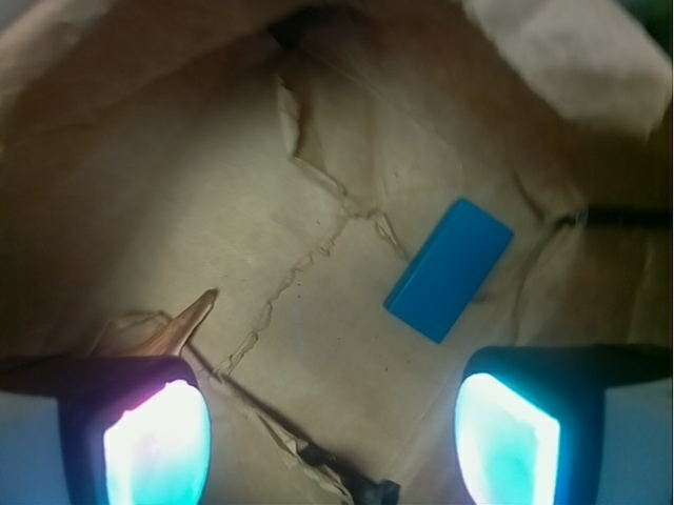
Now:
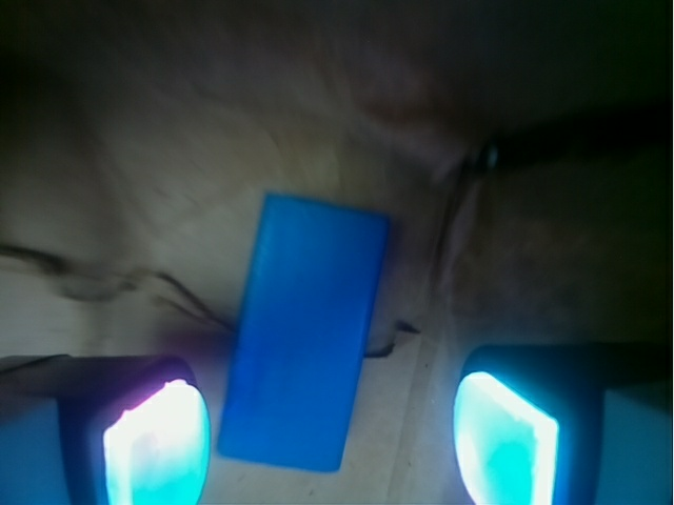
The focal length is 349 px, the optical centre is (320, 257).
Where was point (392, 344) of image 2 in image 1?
[484, 299]
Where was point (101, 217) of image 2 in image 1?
[365, 175]
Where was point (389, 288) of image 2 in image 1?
[492, 270]
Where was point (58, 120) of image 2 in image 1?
[360, 115]
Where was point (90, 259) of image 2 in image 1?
[353, 193]
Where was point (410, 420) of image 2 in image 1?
[476, 345]
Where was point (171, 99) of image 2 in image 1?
[420, 128]
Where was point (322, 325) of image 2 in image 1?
[463, 270]
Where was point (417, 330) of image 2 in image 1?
[496, 299]
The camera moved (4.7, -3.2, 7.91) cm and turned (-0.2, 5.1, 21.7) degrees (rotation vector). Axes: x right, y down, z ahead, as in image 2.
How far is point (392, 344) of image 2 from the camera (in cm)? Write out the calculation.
Same point in image 1: (484, 299)
Lens distortion: small
Without the rotation = (484, 299) rotated by (0.2, -5.1, -21.7) degrees = (452, 241)
Shift in y = 241 - 344 = -103 px
Pixels from centre = 241 - 257 = -16 px
Depth = (focal length · move down - pixels from centre · move ahead) / shift = (349 · (-3.2) - (-16) · 7.91) / (-103) = (-1116.8 - (-126.56)) / (-103) = -990.24 / (-103) = 9.6 cm
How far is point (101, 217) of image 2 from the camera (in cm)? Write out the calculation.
Same point in image 1: (365, 175)
Lens distortion: too large to triangulate
Depth by eye ≈ 8.7 cm
